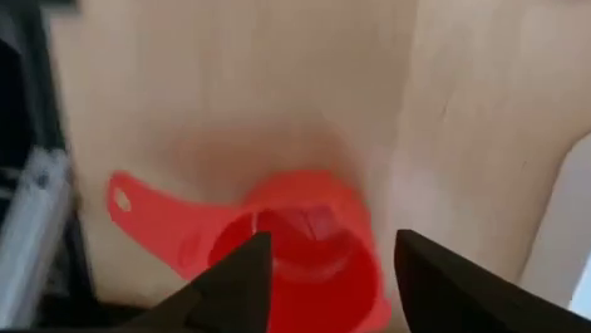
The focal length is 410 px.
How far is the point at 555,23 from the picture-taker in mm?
184

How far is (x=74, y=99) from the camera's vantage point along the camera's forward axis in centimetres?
22.8

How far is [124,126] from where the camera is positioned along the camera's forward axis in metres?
0.23

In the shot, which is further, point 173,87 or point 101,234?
point 101,234

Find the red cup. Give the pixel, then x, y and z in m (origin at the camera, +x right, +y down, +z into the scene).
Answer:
(298, 262), at (0.001, 0.057, 0.239)

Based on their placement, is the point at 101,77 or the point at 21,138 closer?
the point at 101,77

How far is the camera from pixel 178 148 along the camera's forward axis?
232mm

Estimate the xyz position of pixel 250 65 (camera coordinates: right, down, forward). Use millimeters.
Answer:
(-23, -51, 209)

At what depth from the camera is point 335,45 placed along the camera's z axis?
200mm

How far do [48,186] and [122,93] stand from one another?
2.86 inches

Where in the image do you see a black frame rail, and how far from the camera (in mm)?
(44, 117), 235 mm

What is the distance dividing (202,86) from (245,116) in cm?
2.7

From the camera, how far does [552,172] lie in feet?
0.69

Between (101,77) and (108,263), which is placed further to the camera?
(108,263)

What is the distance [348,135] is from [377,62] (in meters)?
0.04

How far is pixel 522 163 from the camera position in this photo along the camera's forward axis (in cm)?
21.0

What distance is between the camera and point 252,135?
223 mm

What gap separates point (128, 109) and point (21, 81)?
0.220ft

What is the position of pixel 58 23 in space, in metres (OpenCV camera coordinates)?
(-0.126, -0.076, 0.213)
